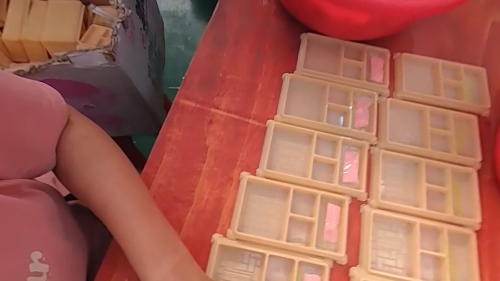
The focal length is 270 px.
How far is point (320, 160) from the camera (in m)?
0.340
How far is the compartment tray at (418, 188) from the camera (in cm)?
34.9
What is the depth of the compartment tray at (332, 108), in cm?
36.7
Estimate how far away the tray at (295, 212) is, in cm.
32.1
